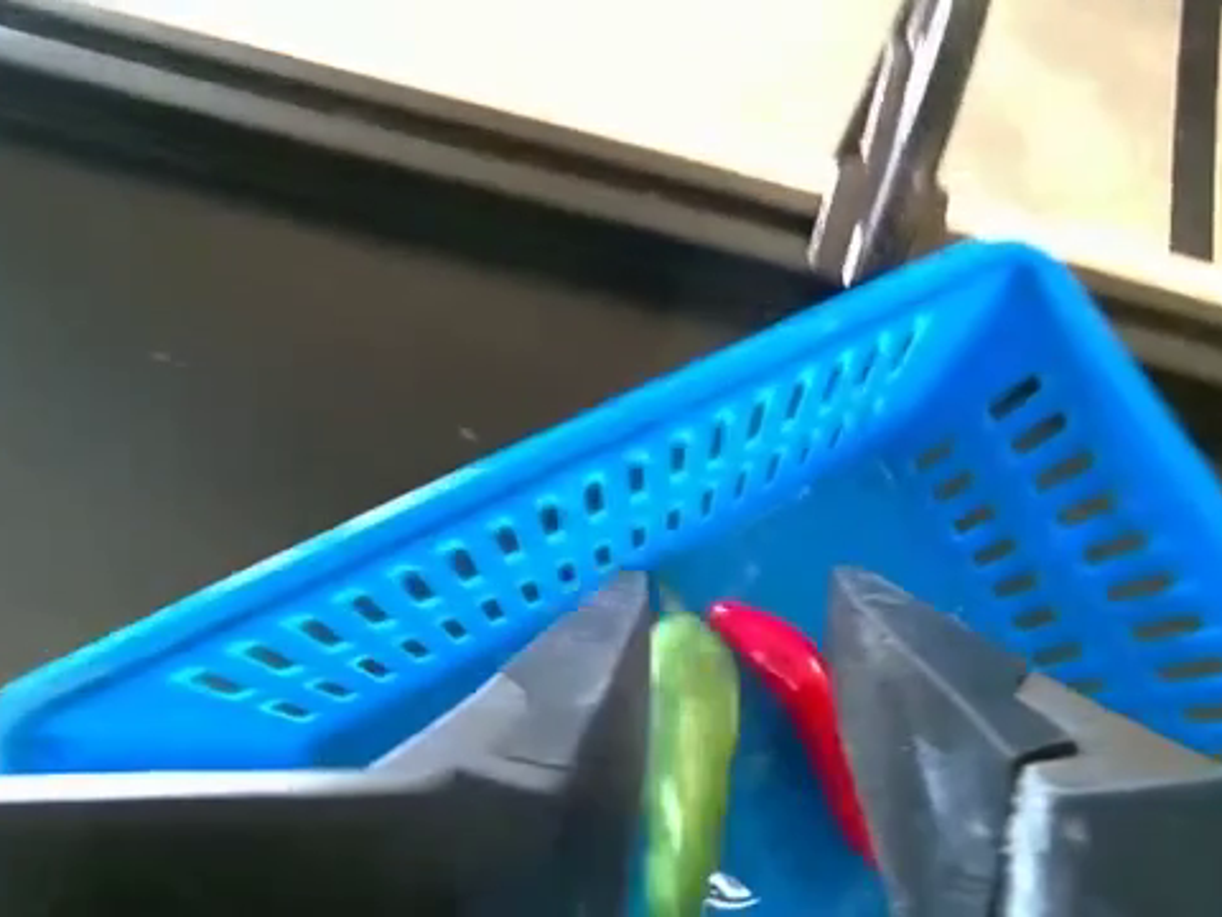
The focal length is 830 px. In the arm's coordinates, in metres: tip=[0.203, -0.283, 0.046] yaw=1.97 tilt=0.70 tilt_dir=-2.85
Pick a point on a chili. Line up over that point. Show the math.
Chili: at (780, 668)
Spot straight below the gripper: (715, 639)
Error right in the image ≈ 0.012 m
Error up in the image ≈ -0.005 m
Image right, in the arm's axes = (cos(yaw), sin(yaw)) = (cos(1.97), sin(1.97)) = (-0.389, 0.921)
Image up, in the arm's axes = (-sin(yaw), cos(yaw)) = (-0.921, -0.389)
Move = error right × image right + error up × image up = 0.012 × (-0.389, 0.921) + (-0.005) × (-0.921, -0.389) = (0.000, 0.013) m
New position = tip + move = (0.203, -0.283) + (0.000, 0.013) = (0.203, -0.270) m
Distance to move = √(0.000² + 0.013²) = 0.013 m
Lined up before moving (within 0.02 m)? 0.013 < 0.02, so yes
